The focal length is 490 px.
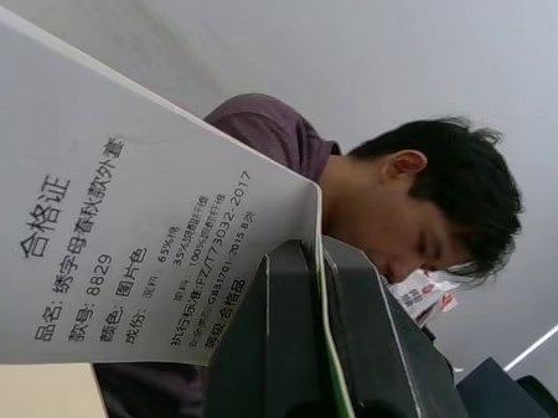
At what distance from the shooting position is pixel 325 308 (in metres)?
0.068

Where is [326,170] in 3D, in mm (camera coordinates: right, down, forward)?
(68, -54, 706)

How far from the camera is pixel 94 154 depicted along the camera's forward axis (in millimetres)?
69

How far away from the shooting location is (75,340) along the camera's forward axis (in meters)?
0.078

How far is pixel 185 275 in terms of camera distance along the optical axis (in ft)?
0.289

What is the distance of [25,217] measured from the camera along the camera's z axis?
6.6 centimetres

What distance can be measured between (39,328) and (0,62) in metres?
0.039

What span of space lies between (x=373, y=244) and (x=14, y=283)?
24.17 inches

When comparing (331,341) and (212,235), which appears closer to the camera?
(331,341)

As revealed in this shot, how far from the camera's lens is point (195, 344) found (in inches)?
3.75

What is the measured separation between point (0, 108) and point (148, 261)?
33mm

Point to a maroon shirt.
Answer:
(257, 135)

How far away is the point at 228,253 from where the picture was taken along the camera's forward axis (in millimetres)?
93

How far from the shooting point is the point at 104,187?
72 mm

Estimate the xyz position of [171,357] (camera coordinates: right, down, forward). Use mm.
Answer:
(-21, 29, 92)
